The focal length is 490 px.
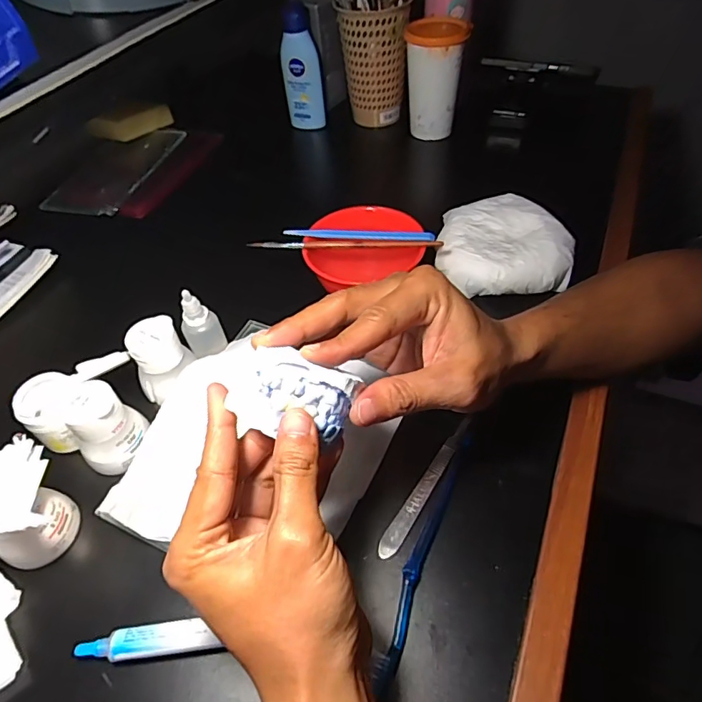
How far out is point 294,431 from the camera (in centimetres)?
23.6

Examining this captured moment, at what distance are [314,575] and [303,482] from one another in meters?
0.04

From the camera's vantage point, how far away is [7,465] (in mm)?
306

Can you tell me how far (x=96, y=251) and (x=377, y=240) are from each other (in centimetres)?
33.2

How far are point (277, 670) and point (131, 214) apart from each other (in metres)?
0.54

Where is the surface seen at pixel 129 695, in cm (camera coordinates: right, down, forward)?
(-12.6, 19.6, 28.0)

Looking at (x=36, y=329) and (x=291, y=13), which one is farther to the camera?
(x=291, y=13)

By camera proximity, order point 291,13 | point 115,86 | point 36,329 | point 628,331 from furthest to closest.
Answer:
point 115,86 → point 291,13 → point 36,329 → point 628,331

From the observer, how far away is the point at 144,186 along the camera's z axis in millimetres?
621

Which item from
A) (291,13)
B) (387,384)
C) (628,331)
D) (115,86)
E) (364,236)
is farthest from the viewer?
(115,86)

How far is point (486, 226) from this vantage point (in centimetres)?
47.3

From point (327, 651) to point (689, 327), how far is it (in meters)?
0.34

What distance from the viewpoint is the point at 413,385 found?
0.26 meters

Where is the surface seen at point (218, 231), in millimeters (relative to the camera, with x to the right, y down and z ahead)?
(-175, -158, 650)

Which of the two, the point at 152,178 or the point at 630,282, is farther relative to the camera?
the point at 152,178

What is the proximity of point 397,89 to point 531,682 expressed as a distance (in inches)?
26.02

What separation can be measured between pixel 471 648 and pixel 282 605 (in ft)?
0.47

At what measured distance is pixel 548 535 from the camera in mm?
318

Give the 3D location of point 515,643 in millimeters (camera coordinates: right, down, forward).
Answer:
(95, 169, 284)

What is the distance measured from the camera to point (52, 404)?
346 millimetres

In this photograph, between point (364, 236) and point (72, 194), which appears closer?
point (364, 236)

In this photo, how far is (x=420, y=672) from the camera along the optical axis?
276mm

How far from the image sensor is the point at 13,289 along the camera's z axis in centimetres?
49.9
